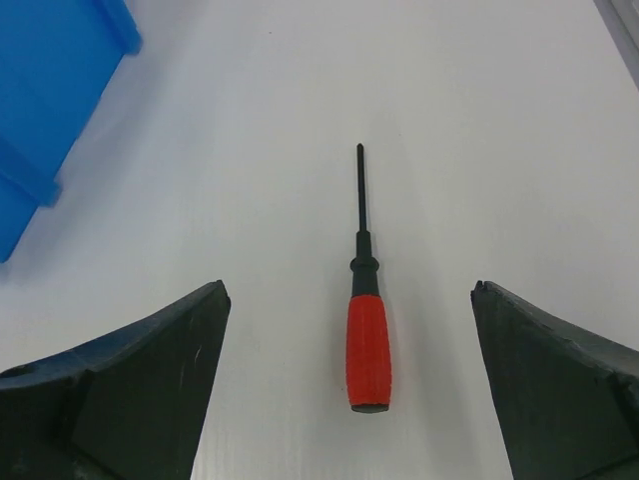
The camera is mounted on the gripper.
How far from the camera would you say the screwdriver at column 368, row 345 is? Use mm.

207 mm

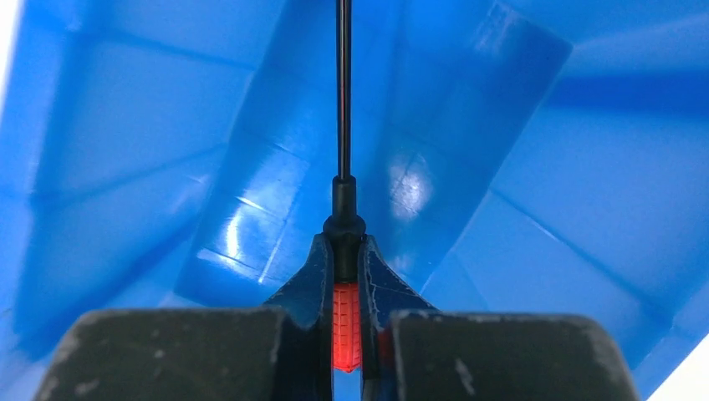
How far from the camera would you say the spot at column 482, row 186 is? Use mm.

188 mm

